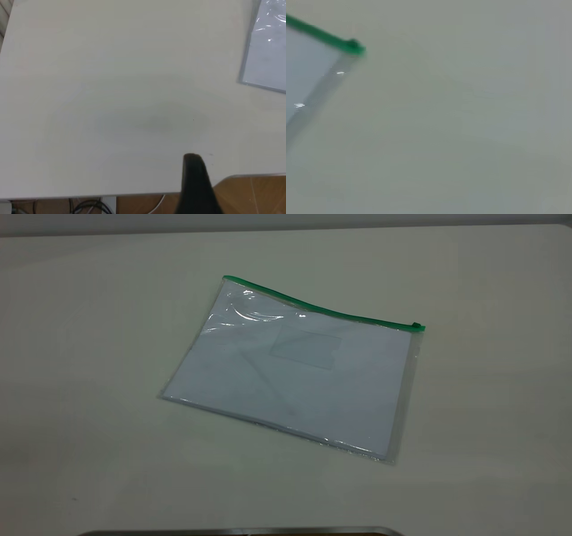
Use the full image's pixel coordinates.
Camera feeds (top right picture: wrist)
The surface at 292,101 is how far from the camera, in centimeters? ~54.4 centimeters.
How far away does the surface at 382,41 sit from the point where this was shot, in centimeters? ~59.8 centimeters.
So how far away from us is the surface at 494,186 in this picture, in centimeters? ~52.5 centimeters.
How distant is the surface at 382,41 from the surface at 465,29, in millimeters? ~86 millimeters.
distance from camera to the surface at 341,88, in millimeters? ~560 millimeters.
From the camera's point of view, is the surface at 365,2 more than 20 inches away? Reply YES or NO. YES.
